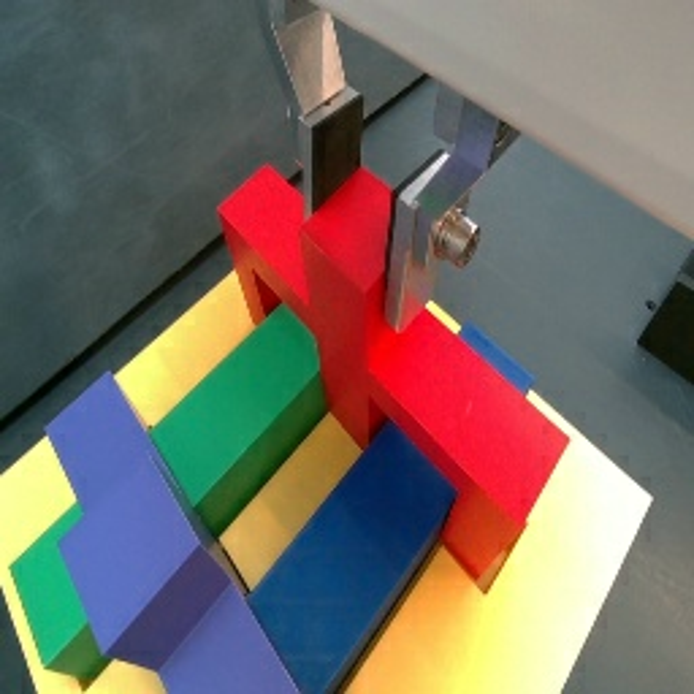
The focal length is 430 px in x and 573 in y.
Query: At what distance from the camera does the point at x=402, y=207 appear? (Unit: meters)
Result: I'd estimate 0.107 m.
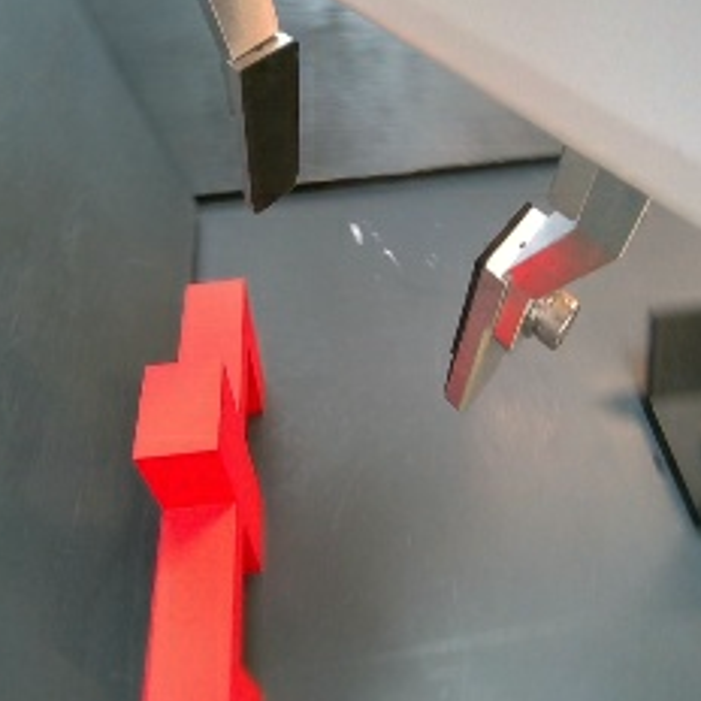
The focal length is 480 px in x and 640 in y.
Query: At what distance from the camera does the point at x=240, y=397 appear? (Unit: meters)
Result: I'd estimate 0.213 m.
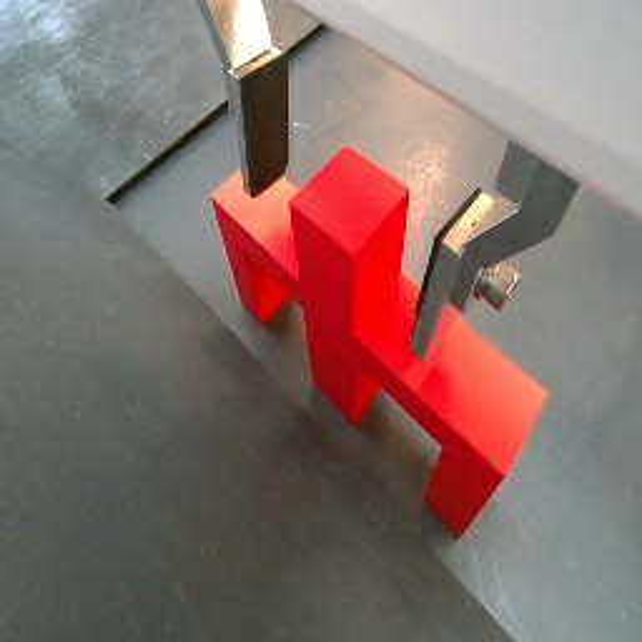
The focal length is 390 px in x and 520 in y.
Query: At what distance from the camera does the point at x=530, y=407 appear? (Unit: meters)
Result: I'd estimate 0.133 m.
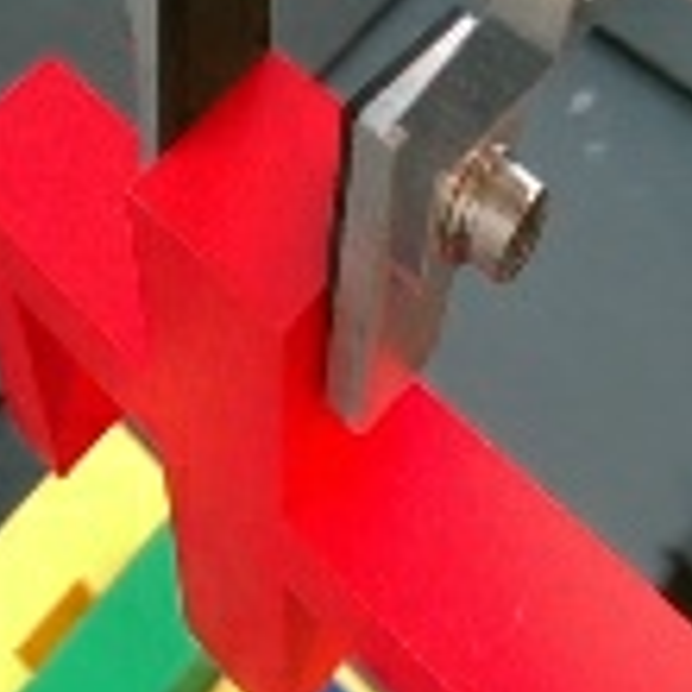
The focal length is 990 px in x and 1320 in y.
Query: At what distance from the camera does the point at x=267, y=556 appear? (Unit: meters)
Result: I'd estimate 0.175 m.
